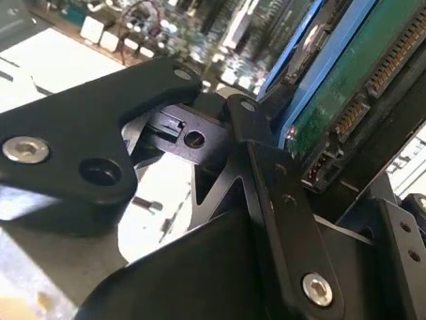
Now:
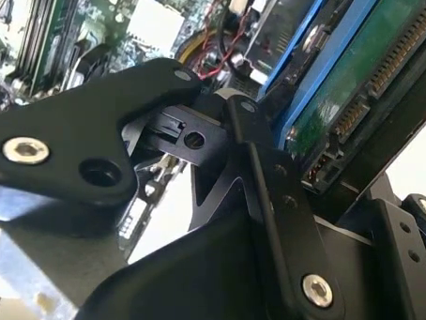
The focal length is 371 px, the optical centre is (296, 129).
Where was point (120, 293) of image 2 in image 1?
on the gripper
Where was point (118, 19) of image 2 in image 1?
out of view
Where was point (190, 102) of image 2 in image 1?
on the gripper
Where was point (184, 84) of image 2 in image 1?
on the gripper
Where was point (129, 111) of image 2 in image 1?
on the gripper
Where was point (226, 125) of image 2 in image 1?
on the gripper
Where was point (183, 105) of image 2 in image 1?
on the gripper
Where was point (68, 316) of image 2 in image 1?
on the gripper
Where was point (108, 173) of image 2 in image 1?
on the gripper
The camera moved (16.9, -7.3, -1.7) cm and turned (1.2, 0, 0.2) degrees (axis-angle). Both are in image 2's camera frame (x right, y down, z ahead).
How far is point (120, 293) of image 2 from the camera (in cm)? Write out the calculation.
Same point in image 1: it moves with the camera, so can't triangulate
Estimated depth ≈ 5.4 cm
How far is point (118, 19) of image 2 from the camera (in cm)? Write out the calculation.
Same point in image 1: out of view, so can't triangulate
Estimated depth ≈ 36.4 cm
